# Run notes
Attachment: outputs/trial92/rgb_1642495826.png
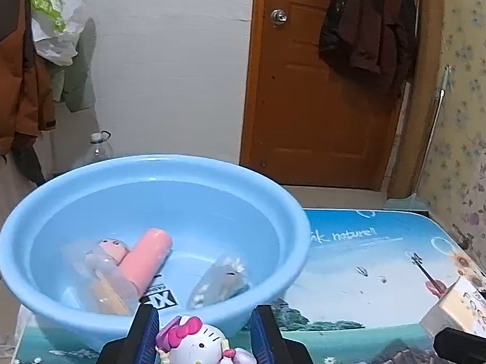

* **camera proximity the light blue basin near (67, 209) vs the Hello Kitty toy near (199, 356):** the Hello Kitty toy
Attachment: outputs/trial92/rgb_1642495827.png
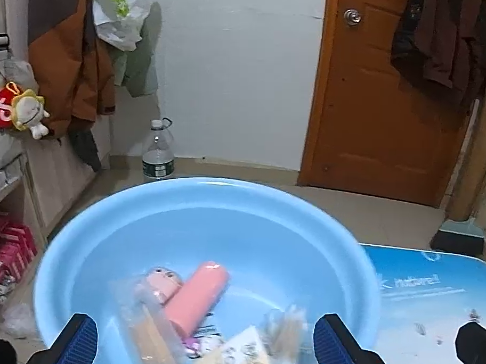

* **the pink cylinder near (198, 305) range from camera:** 290 millimeters
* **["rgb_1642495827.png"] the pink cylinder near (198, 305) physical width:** 35 millimeters
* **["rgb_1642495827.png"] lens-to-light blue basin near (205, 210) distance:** 335 millimeters
